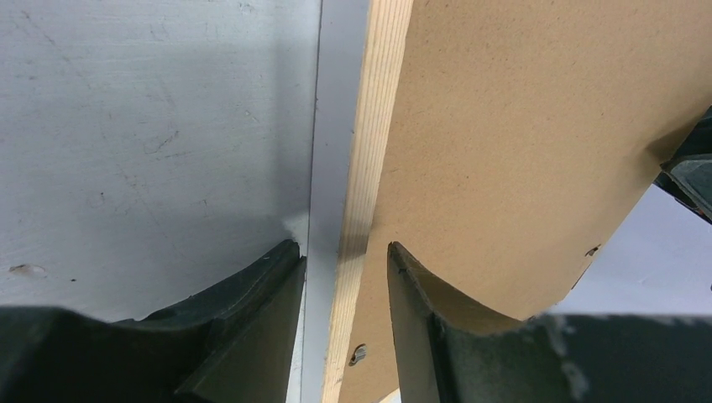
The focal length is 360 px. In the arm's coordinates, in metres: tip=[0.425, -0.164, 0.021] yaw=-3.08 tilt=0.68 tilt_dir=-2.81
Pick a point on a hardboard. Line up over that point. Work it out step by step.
Hardboard: pixel (555, 94)
Going straight down, the gripper lands at: (341, 247)
Error right in the image ≈ 0.115 m
Error up in the image ≈ 0.039 m
Image right, in the arm's axes = (cos(yaw), sin(yaw)) = (cos(-3.08), sin(-3.08)) = (-0.998, -0.062)
Image up, in the arm's axes = (-sin(yaw), cos(yaw)) = (0.062, -0.998)
Move = error right × image right + error up × image up = 0.115 × (-0.998, -0.062) + 0.039 × (0.062, -0.998) = (-0.112, -0.046) m
New position = tip + move = (0.425, -0.164) + (-0.112, -0.046) = (0.313, -0.210) m
Distance to move = √((-0.112)² + (-0.046)²) = 0.121 m
Lined up to begin with (within 0.02 m)? 0.121 ≥ 0.02, so no
